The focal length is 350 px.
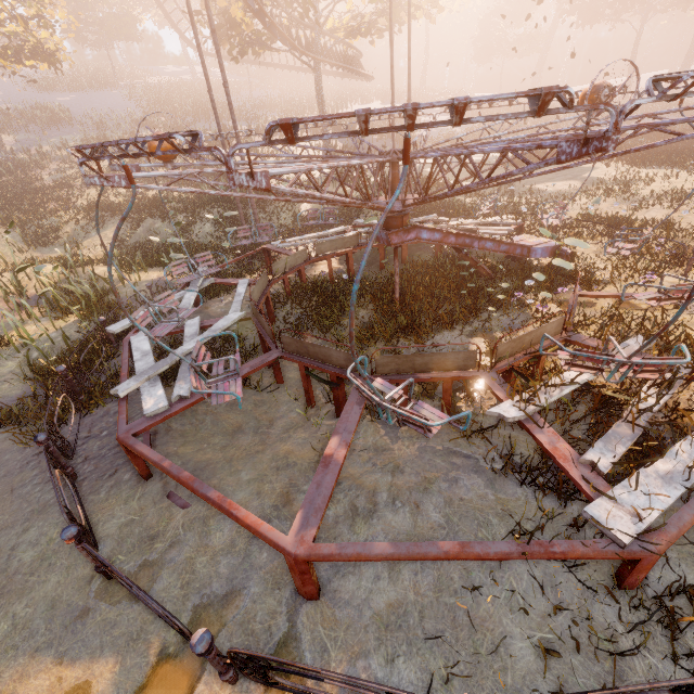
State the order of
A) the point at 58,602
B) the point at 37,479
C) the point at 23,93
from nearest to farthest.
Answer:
the point at 58,602, the point at 37,479, the point at 23,93

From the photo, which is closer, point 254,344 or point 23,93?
point 254,344

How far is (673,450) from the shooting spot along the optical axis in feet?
12.0

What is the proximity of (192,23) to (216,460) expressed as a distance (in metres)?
15.4

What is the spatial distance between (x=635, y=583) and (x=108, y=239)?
22114mm

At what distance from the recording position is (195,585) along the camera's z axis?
3947 millimetres

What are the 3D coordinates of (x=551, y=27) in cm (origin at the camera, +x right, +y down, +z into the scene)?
(2973, -4645, 5047)

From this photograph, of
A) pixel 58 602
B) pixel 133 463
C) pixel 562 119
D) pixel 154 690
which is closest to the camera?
pixel 154 690

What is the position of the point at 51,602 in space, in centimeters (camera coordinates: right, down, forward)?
(-335, 290, 394)

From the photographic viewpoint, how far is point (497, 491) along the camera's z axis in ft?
14.1

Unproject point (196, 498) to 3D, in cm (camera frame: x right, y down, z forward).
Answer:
(-215, 217, 498)

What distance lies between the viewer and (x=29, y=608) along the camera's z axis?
12.8 feet

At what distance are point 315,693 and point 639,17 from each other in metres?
89.1

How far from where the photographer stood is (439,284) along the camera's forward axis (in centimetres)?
873

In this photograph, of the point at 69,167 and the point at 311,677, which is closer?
the point at 311,677

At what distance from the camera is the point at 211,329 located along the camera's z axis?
6852 millimetres

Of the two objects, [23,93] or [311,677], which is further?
[23,93]

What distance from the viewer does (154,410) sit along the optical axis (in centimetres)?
506

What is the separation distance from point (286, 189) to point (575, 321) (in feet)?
22.1

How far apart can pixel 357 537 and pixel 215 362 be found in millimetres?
2979

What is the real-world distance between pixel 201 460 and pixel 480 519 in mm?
4256

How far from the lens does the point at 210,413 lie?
22.3ft

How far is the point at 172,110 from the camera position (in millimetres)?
38188
